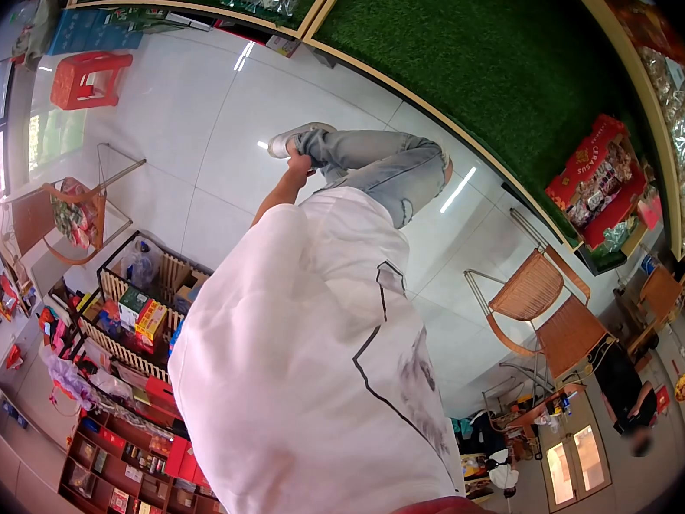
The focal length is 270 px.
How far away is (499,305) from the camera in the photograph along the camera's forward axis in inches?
49.67

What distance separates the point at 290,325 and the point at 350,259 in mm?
233

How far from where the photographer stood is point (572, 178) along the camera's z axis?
58.1 centimetres

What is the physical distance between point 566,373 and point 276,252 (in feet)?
5.284

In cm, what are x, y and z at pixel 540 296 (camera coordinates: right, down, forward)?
(115.2, 22.6, 121.9)

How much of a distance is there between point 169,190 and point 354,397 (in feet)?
5.594

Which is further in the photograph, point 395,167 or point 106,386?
point 106,386

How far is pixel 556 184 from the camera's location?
635 millimetres

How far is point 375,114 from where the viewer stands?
1120 mm

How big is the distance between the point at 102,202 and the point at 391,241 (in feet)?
4.777

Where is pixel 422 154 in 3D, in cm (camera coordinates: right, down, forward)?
(19.2, -24.6, 58.4)

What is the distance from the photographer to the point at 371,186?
49.8cm

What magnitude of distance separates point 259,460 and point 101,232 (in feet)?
5.451

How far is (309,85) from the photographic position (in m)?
1.043

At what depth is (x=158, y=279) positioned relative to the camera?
1.673 meters

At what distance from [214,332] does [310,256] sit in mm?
249

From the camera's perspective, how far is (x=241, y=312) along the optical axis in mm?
168

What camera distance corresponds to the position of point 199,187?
1.348m

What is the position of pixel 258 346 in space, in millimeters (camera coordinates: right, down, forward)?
(-51, 54, 149)
